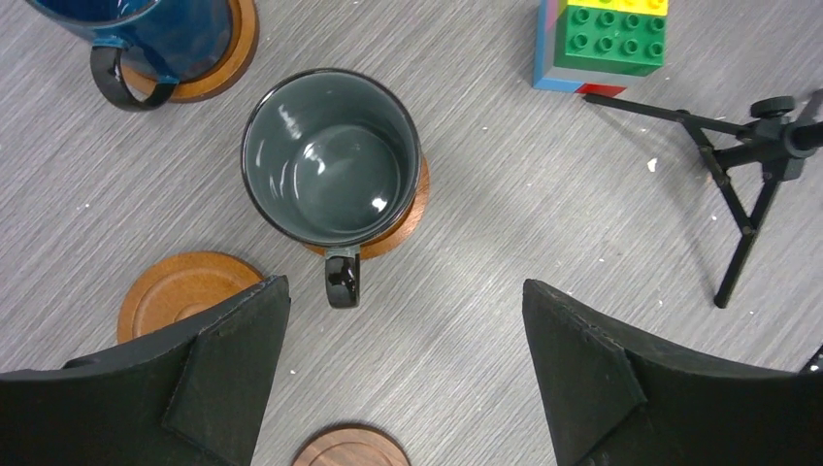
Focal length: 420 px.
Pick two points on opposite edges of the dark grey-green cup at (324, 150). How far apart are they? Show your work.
Actual size ≈ 9.1 cm
Opposite edges: (275, 86), (386, 230)
Size in pixels = sqrt((386 - 275)^2 + (230 - 86)^2) = 182 px
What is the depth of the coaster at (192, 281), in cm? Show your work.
Actual size ≈ 8.8 cm
Opposite edges: (120, 311), (241, 261)
Size in pixels = sqrt((241 - 120)^2 + (311 - 261)^2) = 131 px
Depth = focal length * actual size / size in pixels = 420 * 8.8 / 131 = 28.2 cm
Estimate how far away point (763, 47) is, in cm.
32.4
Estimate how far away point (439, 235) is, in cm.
30.7
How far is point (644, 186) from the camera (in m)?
0.316
